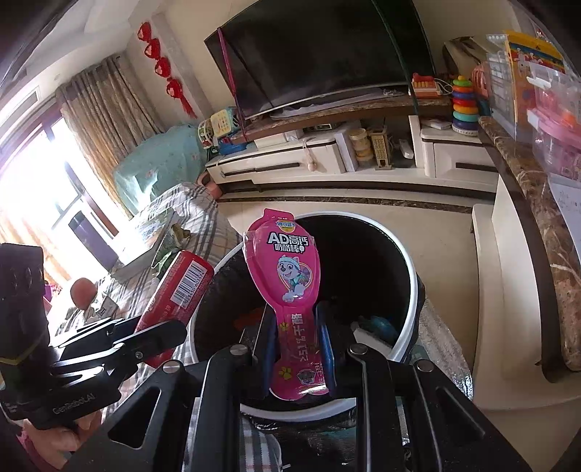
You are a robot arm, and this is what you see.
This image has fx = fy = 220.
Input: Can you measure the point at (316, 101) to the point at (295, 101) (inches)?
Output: About 6.4 in, straight-line.
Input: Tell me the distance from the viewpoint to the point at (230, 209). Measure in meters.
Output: Somewhere near 1.567 m.
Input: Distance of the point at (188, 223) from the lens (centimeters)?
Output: Looks like 42.0 cm.
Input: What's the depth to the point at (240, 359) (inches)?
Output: Estimated at 2.9 in.
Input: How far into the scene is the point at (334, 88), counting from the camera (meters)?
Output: Maybe 0.941 m.
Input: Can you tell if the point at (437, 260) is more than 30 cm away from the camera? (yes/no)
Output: Yes
